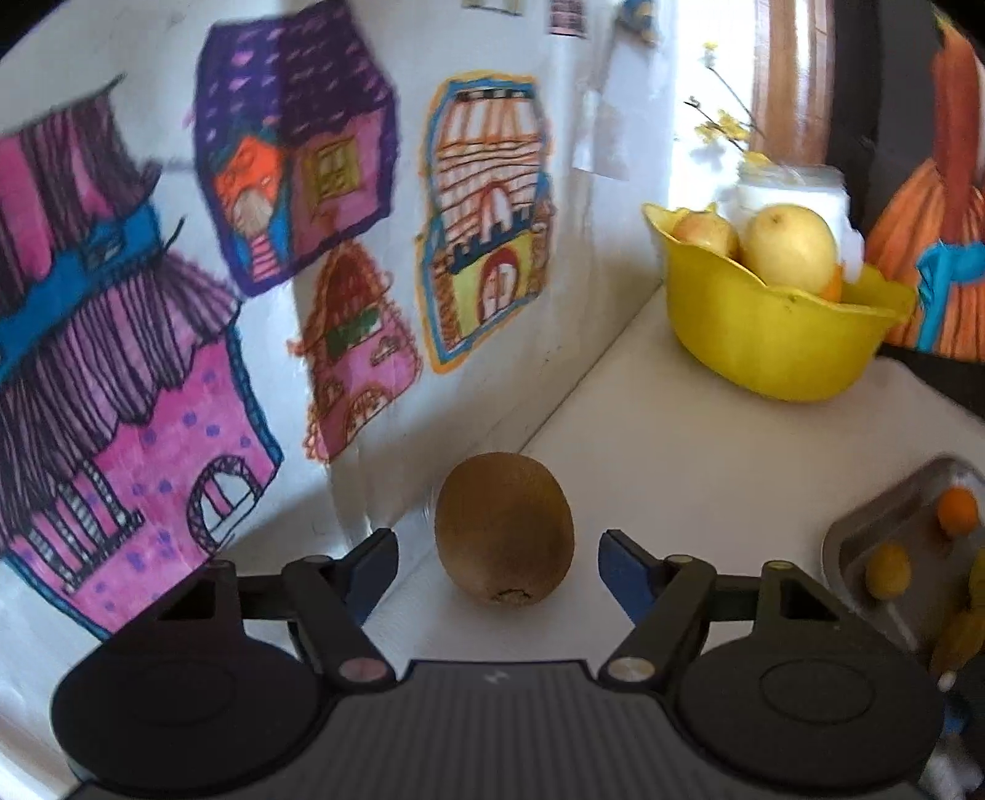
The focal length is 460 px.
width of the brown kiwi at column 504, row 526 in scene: 49 mm
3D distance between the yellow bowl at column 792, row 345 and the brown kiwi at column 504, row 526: 206 mm
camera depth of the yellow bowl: 227 mm
